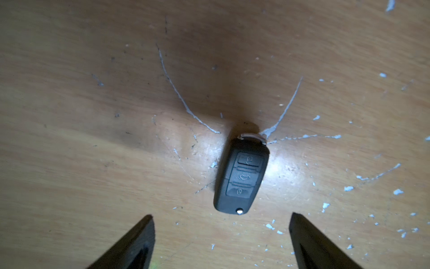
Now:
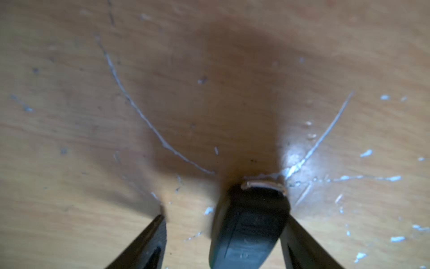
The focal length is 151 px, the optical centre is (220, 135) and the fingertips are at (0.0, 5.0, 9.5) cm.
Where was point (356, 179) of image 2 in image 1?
[313, 137]
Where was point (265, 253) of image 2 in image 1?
[254, 189]
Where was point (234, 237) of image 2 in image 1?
[233, 174]
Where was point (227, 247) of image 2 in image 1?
[228, 183]
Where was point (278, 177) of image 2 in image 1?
[262, 135]
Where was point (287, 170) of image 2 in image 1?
[267, 130]
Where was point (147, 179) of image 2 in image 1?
[172, 137]
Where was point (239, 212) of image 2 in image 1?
[236, 153]
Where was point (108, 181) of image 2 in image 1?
[144, 139]
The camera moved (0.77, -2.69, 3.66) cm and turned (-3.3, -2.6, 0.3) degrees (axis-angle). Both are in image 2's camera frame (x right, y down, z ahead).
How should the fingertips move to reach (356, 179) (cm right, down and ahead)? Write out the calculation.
In image 1: (313, 137)
Lens distortion: small
Without the rotation = (313, 137) rotated by (3.3, 2.6, -0.3) degrees = (323, 128)
Parallax in y = 128 - 179 = -51 px
Pixels from centre = 128 - 135 = -7 px
Depth = (focal length * move down - pixels from centre * move ahead) / parallax = (151 * (-2.69) - (-7) * 3.66) / (-51) = (-406.19 - (-25.62)) / (-51) = -380.57 / (-51) = 7.5 cm
Right of the camera ~ 6.7 cm
Down from the camera ~ 2.0 cm
From the fingertips = (right, down, depth) - fingertips = (6.7, 2.0, 7.5) - (0.0, 5.0, 9.5) = (6.7, -3.0, -2.0) cm
Between the fingers? no
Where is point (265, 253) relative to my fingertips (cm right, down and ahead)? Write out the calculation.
In image 1: (254, 189)
Lens distortion: small
Without the rotation = (254, 189) rotated by (3.3, 2.6, -0.3) degrees = (261, 180)
Parallax in y = 180 - 253 = -73 px
Pixels from centre = 180 - 135 = 45 px
Depth = (focal length * move down - pixels from centre * move ahead) / parallax = (151 * (-2.69) - 45 * 3.66) / (-73) = (-406.19 - 164.7) / (-73) = -570.89 / (-73) = 7.8 cm
Right of the camera ~ 2.3 cm
Down from the camera ~ 5.7 cm
From the fingertips = (right, down, depth) - fingertips = (2.3, 5.7, 7.8) - (0.0, 5.0, 9.5) = (2.3, 0.7, -1.7) cm
Between the fingers? maybe
